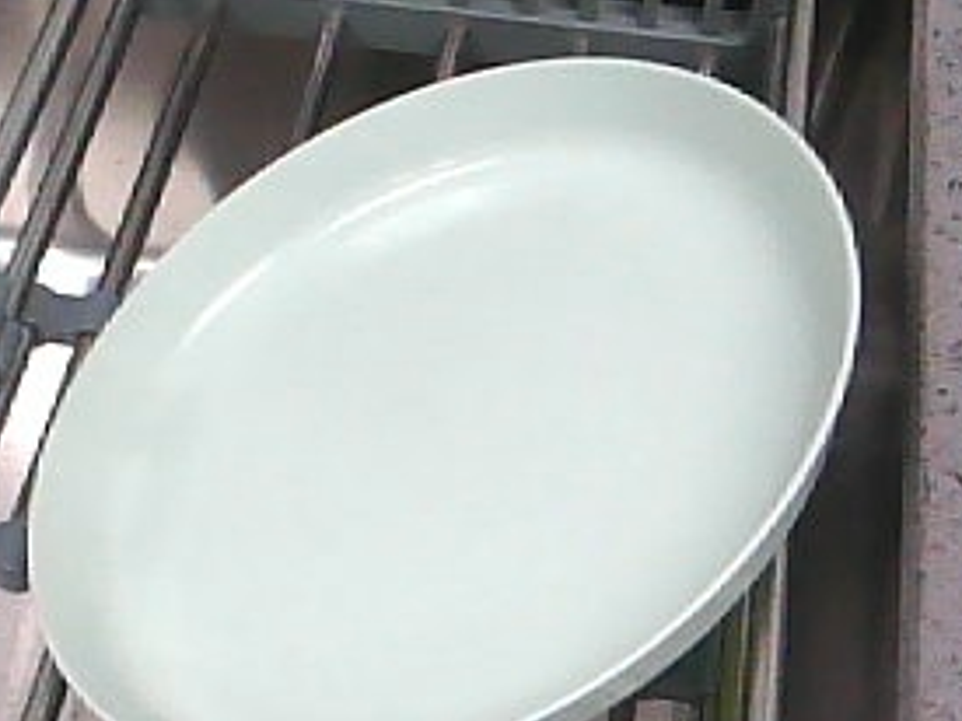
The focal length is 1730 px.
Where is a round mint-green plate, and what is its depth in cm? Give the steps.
Pixel: (460, 418)
Edges: (78, 691), (823, 169)
Span in pixels = √((823 - 78)² + (691 - 169)²) = 910 px
True span ≈ 17.4 cm
Depth = focal length · true span / span in pixels = 1730 · 17.4 / 910 = 33.1 cm
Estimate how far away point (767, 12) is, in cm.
44.4
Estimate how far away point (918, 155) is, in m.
0.349
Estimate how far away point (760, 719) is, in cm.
28.2
